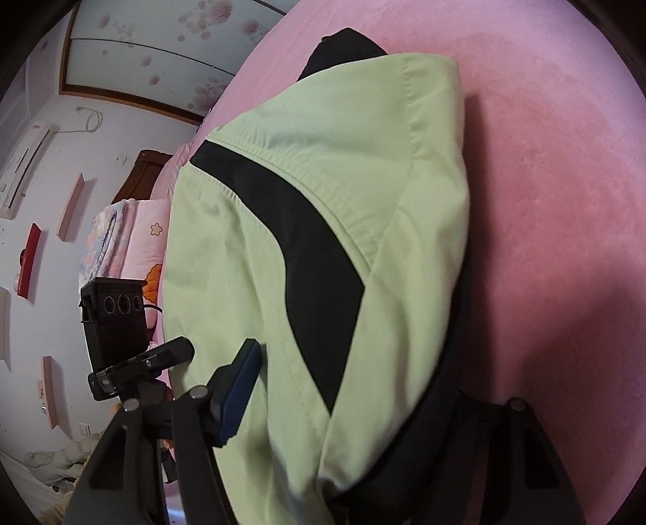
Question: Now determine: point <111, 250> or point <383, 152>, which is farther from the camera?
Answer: Point <111, 250>

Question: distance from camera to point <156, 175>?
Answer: 147.7 cm

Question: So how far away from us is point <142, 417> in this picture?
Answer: 5.9 cm

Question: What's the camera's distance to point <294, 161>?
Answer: 10.1 cm

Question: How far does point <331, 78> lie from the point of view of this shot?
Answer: 8.4 cm

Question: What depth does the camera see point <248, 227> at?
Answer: 13.4 cm

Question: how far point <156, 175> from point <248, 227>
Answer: 199.8 cm

